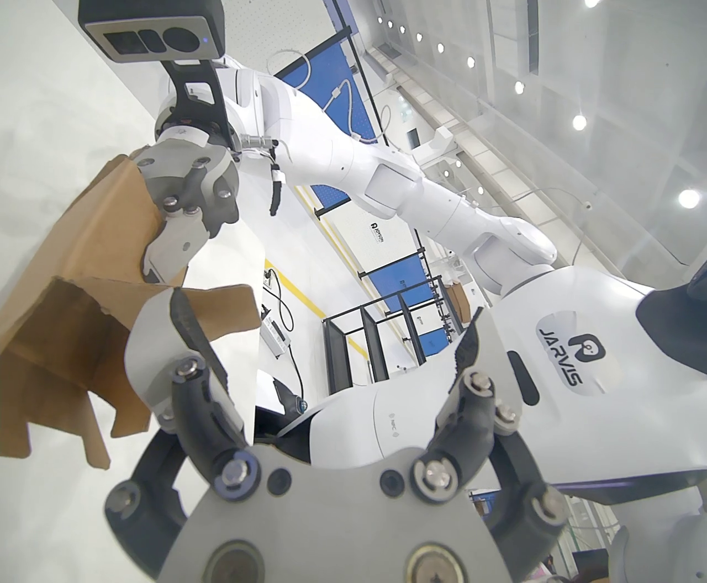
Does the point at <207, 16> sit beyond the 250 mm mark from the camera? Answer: nope
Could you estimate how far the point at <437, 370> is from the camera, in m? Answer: ~0.452 m
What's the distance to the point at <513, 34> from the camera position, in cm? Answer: ~312.6 cm
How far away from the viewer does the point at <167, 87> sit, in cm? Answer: ~24.7 cm
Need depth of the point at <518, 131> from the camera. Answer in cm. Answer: ~391.7 cm
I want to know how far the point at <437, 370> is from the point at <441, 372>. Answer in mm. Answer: ~10 mm
